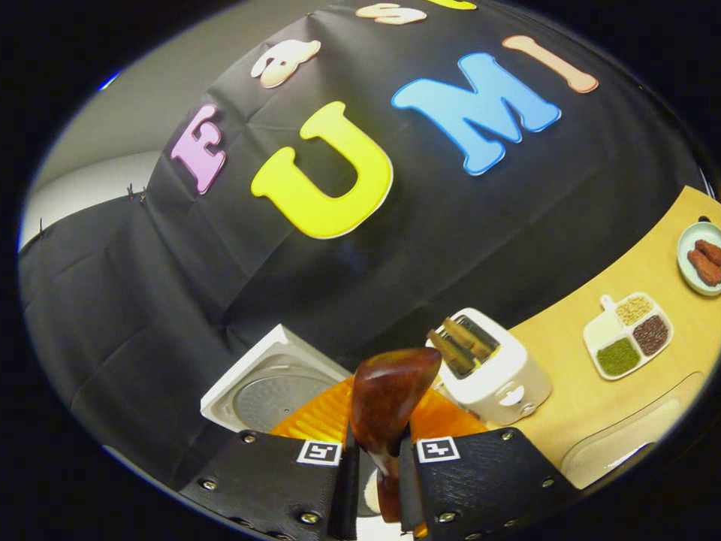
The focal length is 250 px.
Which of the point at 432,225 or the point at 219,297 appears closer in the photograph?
the point at 432,225

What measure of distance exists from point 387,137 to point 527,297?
59.7cm

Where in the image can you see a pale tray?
(634,443)

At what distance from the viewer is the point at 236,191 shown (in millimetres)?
642

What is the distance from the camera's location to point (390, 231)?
1.884ft

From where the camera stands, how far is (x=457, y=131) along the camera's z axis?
447 mm

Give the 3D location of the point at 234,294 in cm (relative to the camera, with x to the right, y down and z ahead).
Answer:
(-43.1, 9.1, 74.2)

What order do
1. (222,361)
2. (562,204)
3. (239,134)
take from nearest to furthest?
(562,204) → (239,134) → (222,361)

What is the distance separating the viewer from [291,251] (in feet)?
2.155

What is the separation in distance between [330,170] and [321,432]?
0.608 metres

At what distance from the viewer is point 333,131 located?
51.6 centimetres

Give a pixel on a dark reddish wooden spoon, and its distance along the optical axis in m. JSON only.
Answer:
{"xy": [389, 390], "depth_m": 0.065}

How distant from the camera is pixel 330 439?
71mm

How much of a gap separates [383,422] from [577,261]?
2.330ft

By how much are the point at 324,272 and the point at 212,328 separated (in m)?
0.556

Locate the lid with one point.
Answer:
(264,384)

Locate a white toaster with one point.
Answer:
(495, 372)

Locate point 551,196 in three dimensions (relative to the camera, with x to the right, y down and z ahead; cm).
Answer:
(46.8, -21.4, 43.1)

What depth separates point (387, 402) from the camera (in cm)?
6.7

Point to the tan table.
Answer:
[652, 390]

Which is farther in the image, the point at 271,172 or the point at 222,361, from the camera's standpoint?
the point at 222,361

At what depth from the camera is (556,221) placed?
448mm
